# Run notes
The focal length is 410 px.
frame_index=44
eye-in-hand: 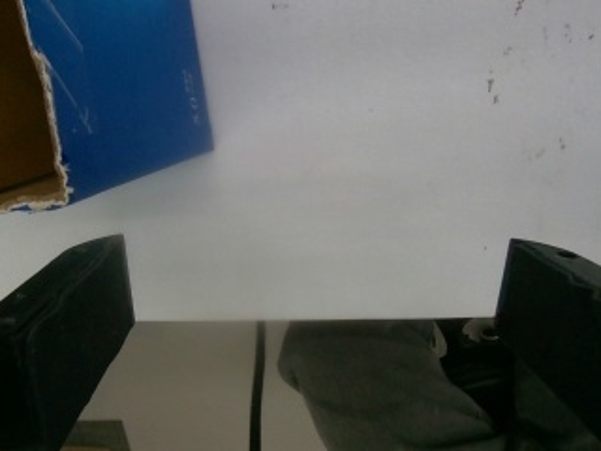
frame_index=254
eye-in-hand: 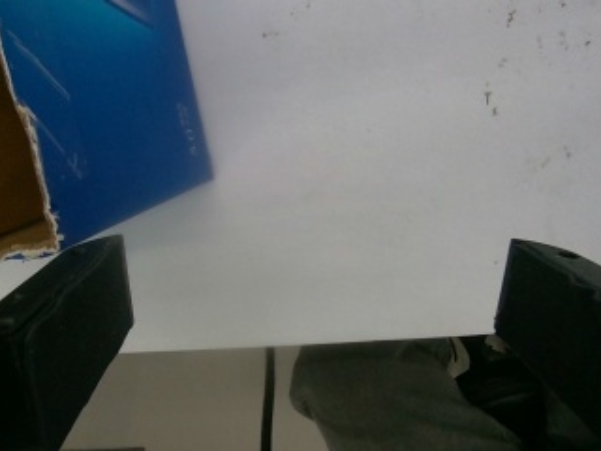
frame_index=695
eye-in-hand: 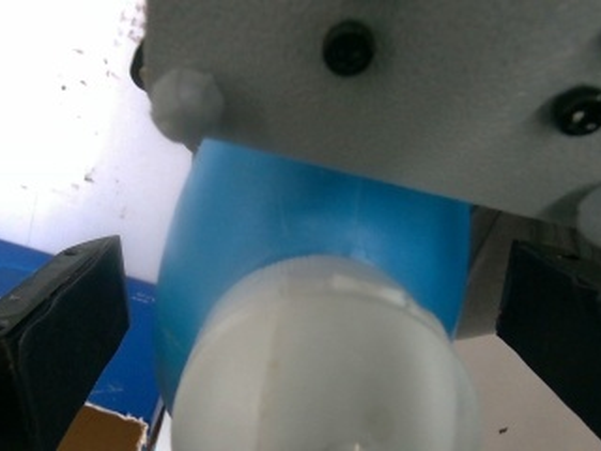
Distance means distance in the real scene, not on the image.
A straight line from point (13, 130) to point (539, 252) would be 386 millimeters long.
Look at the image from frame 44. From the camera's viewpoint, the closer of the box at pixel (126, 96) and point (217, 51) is the box at pixel (126, 96).
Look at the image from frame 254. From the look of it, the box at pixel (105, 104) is 166 millimeters from the camera.
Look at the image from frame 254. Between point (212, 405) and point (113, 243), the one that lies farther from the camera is point (212, 405).
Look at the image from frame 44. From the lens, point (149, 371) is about 1143 millimeters away.
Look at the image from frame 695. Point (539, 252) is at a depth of 93 millimeters.
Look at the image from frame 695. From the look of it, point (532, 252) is 94 millimeters from the camera.
